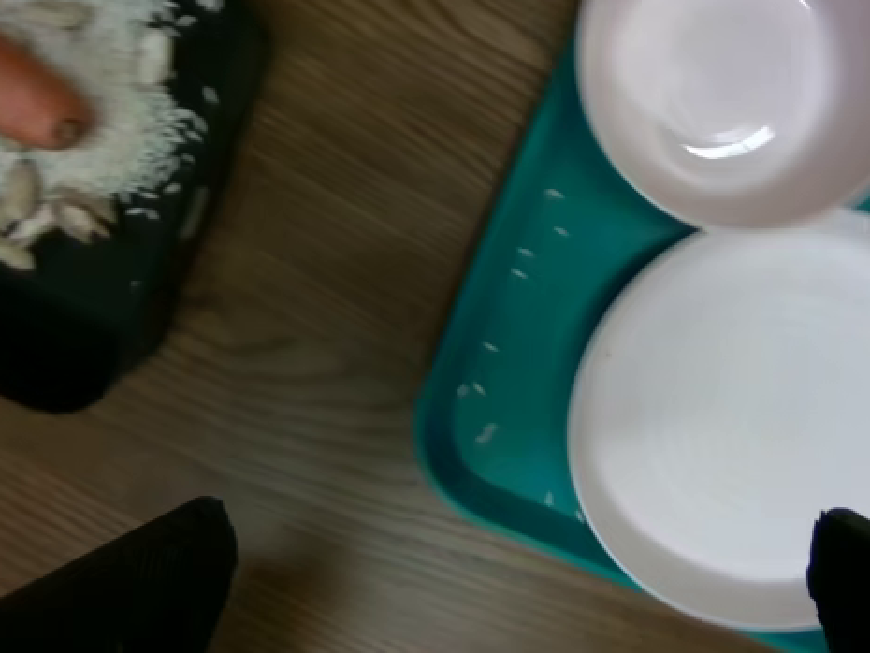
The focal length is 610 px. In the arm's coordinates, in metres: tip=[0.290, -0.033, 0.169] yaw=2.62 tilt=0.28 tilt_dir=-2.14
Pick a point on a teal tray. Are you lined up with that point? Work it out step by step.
Teal tray: at (579, 232)
Going straight down, the gripper lands at: (516, 324)
Gap right in the picture ~ 0.027 m
Gap up in the picture ~ 0.040 m
Picture right, in the arm's axes = (cos(yaw), sin(yaw)) = (cos(2.62), sin(2.62)) = (-0.867, 0.498)
Picture up, in the arm's axes = (-sin(yaw), cos(yaw)) = (-0.498, -0.867)
Move = gap right * picture right + gap up * picture up = 0.027 * (-0.867, 0.498) + 0.040 * (-0.498, -0.867) = (-0.043, -0.021) m
New position = tip + move = (0.290, -0.033) + (-0.043, -0.021) = (0.247, -0.054) m
Distance to move = sqrt((-0.043)**2 + (-0.021)**2) = 0.048 m
Lined up (within 0.02 m)? 0.048 >= 0.02, so no
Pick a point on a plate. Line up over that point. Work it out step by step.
Plate: at (794, 391)
Going straight down, the gripper lands at: (516, 324)
Gap right in the picture ~ 0.124 m
Gap up in the picture ~ -0.029 m
Picture right, in the arm's axes = (cos(yaw), sin(yaw)) = (cos(2.62), sin(2.62)) = (-0.867, 0.498)
Picture up, in the arm's axes = (-sin(yaw), cos(yaw)) = (-0.498, -0.867)
Move = gap right * picture right + gap up * picture up = 0.124 * (-0.867, 0.498) + (-0.029) * (-0.498, -0.867) = (-0.093, 0.087) m
New position = tip + move = (0.290, -0.033) + (-0.093, 0.087) = (0.197, 0.054) m
Distance to move = sqrt((-0.093)**2 + 0.087**2) = 0.127 m
Lined up already (within 0.02 m)? 0.127 >= 0.02, so no
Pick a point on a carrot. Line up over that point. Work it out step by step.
Carrot: at (4, 85)
Going straight down, the gripper lands at: (516, 324)
Gap right in the picture ~ -0.180 m
Gap up in the picture ~ 0.091 m
Picture right, in the arm's axes = (cos(yaw), sin(yaw)) = (cos(2.62), sin(2.62)) = (-0.867, 0.498)
Picture up, in the arm's axes = (-sin(yaw), cos(yaw)) = (-0.498, -0.867)
Move = gap right * picture right + gap up * picture up = -0.180 * (-0.867, 0.498) + 0.091 * (-0.498, -0.867) = (0.111, -0.169) m
New position = tip + move = (0.290, -0.033) + (0.111, -0.169) = (0.401, -0.202) m
Distance to move = sqrt(0.111**2 + (-0.169)**2) = 0.202 m
Lined up already (within 0.02 m)? 0.202 >= 0.02, so no
